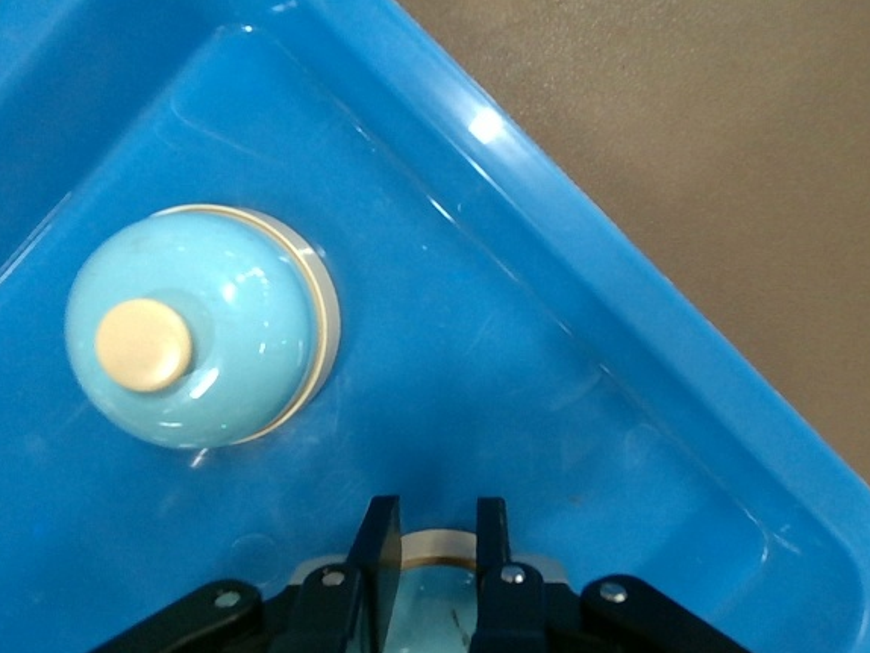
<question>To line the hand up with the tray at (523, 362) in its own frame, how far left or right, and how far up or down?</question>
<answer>2.5 cm to the right; 4.5 cm up</answer>
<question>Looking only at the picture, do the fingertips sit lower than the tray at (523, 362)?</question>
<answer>yes</answer>
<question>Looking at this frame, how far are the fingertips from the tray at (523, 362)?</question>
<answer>5.3 cm</answer>
